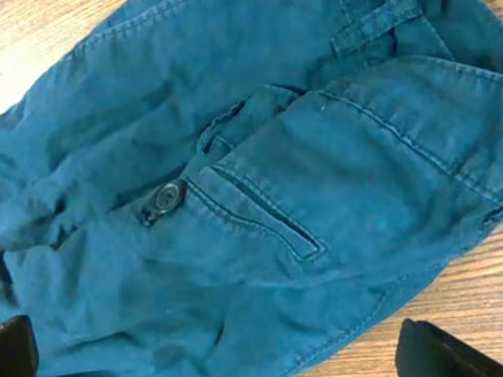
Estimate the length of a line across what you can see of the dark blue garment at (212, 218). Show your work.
Physical size ≈ 23.8 cm
Edge pixels: (77, 45), (322, 360)
Size in the image = √((322 - 77)² + (360 - 45)²) = 399 px
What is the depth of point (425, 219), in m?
0.179
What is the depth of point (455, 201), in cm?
17.6
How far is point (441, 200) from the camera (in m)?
0.177
